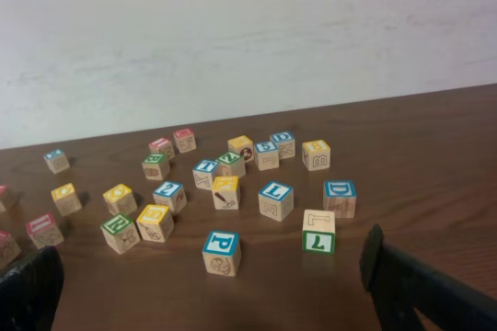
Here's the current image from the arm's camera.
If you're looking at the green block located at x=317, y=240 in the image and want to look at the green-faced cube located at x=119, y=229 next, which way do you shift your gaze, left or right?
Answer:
left
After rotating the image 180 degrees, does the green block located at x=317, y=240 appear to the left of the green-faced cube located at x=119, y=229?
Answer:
yes
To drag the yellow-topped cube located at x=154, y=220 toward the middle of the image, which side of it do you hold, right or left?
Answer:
right
